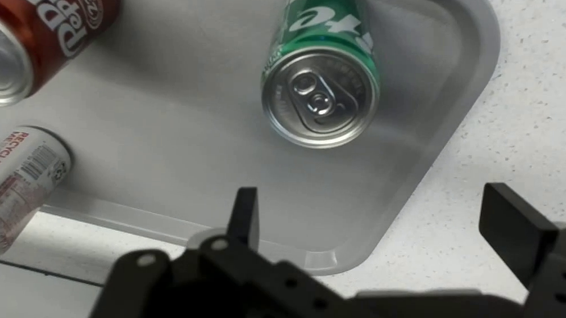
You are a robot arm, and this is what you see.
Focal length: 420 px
A straight line from the surface at 73,170 to the silver can at 15,177 would be 6.7 cm long.
Looking at the surface at 224,240 and the silver can at 15,177, the camera sits closer to the surface at 224,240.
The camera sees the green can at 322,29 at a depth of 17.3 cm.
The depth at the surface at 390,36 is 26.7 cm.
The camera sees the surface at 112,135 at a depth of 34.1 cm.
As the crow flies, the surface at 237,70 to the green can at 322,29 is 13.0 cm.
Seen from the camera, the surface at 246,129 lies at a depth of 32.3 cm.
The direct distance between the surface at 246,129 and the surface at 390,36 works out to 12.6 cm.
